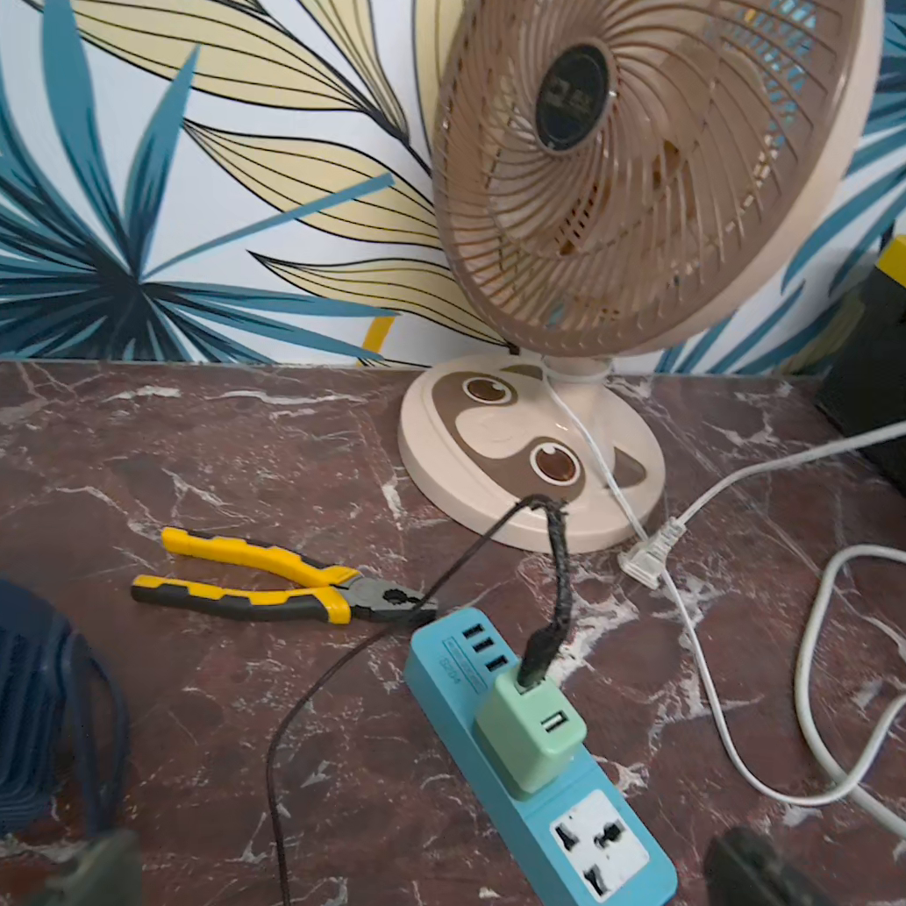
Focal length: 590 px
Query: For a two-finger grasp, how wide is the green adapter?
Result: 4.2 cm
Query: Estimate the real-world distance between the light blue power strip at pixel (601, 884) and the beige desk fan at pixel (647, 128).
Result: 33.8 cm
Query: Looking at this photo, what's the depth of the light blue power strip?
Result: 25.4 cm
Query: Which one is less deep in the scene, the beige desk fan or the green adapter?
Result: the green adapter
